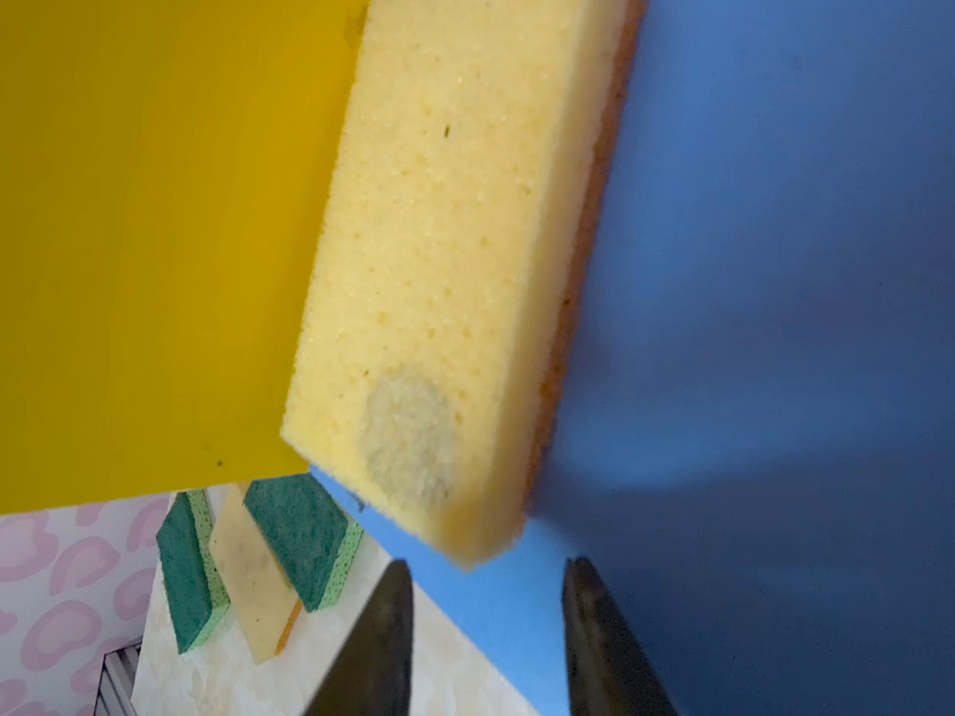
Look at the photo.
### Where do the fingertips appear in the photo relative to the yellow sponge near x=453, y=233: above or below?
below

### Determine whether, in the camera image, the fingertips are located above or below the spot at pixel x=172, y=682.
above

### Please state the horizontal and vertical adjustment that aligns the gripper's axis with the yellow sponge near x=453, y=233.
0.2 inches to the left, 2.0 inches up

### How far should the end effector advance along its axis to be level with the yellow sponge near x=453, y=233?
1.4 inches

